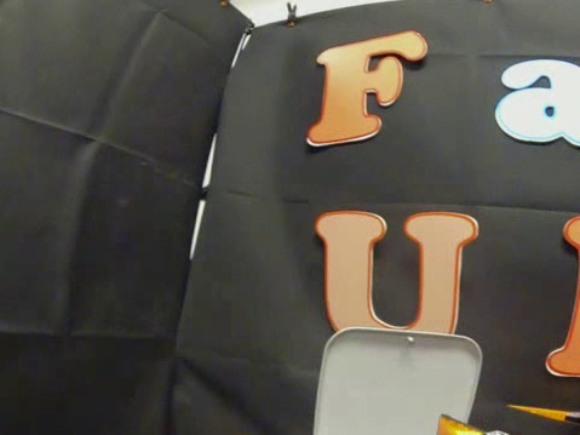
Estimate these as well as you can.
How far would I have to move to get from the point at (463, 370) to the point at (229, 269) in a straight line? (Unit: inches)
Answer:
Roughly 23.9 inches.
I'd like the distance from the camera to the point at (483, 269). (Unit: inches)
Answer:
Roughly 26.0 inches.
i need the depth for the point at (236, 270)
(Unit: inches)
Answer:
Roughly 35.7 inches.
